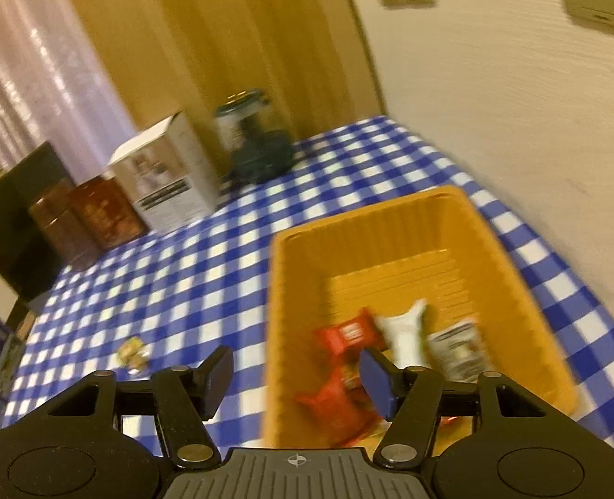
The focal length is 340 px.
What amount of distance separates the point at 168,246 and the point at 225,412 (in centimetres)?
37.8

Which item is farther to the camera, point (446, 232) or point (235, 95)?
point (235, 95)

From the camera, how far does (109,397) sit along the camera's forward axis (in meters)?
0.068

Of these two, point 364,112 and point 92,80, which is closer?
point 364,112

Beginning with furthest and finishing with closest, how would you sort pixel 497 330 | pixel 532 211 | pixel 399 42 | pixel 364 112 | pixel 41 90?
pixel 41 90, pixel 364 112, pixel 399 42, pixel 532 211, pixel 497 330

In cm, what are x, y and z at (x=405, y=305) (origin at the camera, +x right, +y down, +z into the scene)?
(10.0, 5.5, 34.1)

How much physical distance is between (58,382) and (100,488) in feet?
1.796

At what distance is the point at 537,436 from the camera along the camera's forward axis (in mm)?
53

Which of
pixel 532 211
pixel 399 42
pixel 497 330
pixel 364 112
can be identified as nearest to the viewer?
pixel 497 330

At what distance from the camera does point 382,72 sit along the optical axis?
629 millimetres

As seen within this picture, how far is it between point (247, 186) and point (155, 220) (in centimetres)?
19.1

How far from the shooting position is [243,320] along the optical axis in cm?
40.3

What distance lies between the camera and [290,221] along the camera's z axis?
0.525m

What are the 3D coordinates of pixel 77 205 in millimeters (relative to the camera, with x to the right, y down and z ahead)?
(-470, -98, 602)

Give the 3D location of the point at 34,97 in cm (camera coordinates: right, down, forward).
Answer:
(-127.6, -75.0, 115.5)

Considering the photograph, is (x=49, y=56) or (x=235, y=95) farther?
(x=49, y=56)

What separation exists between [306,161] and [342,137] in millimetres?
102

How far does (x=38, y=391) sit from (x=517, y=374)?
2.144 feet

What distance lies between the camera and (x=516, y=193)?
14.43 inches

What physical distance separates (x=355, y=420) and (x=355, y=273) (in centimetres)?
18.7

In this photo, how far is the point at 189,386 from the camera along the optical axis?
89 mm

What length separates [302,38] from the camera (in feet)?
1.981

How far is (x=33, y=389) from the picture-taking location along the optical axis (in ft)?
1.377
